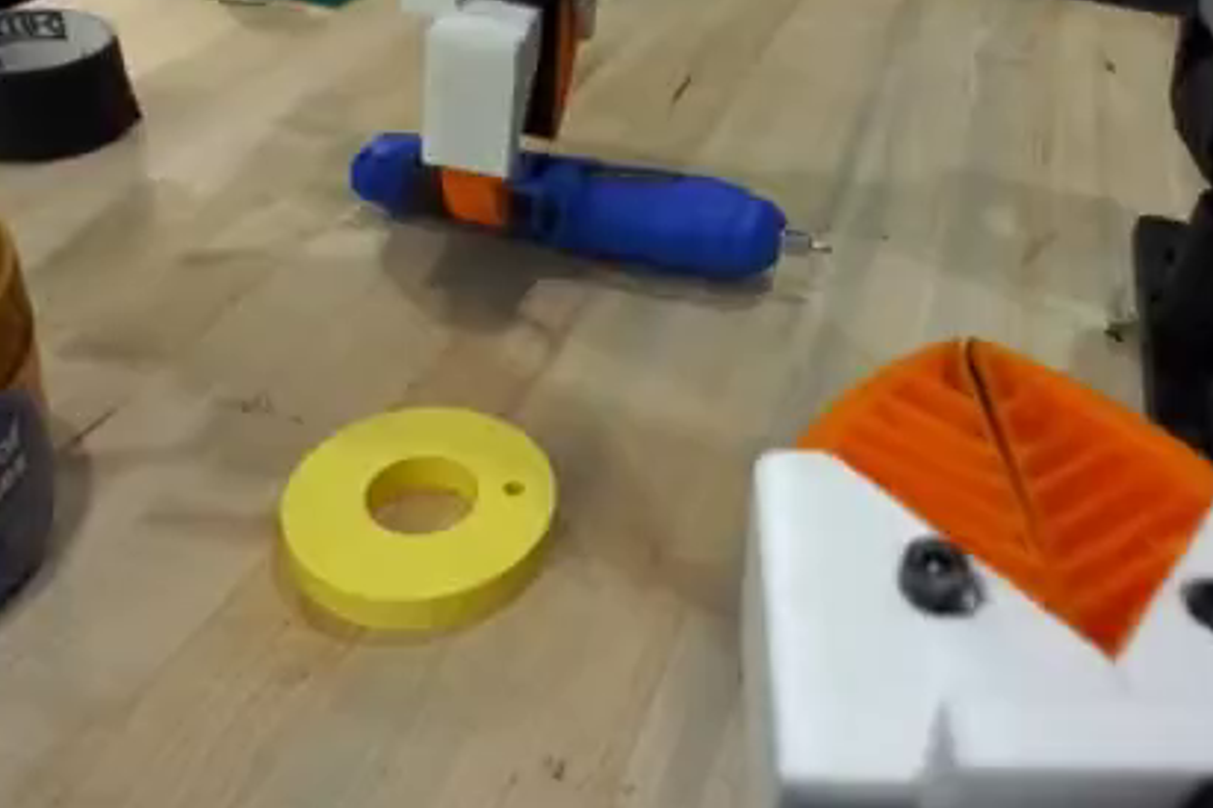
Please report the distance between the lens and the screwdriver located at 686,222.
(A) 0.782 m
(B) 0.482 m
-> B
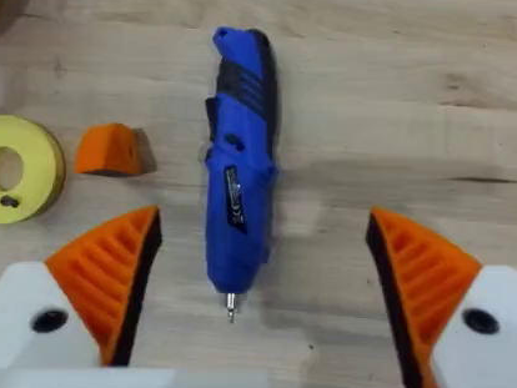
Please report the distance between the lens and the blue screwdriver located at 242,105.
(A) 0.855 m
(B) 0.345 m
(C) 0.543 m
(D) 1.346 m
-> B
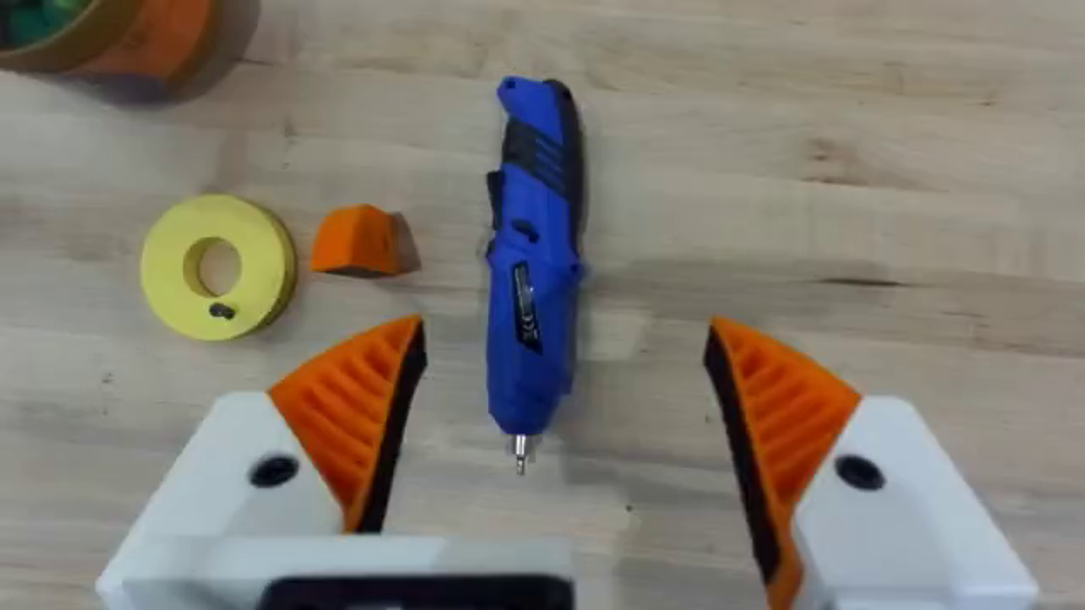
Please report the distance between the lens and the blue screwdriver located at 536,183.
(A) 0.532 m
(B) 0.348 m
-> B
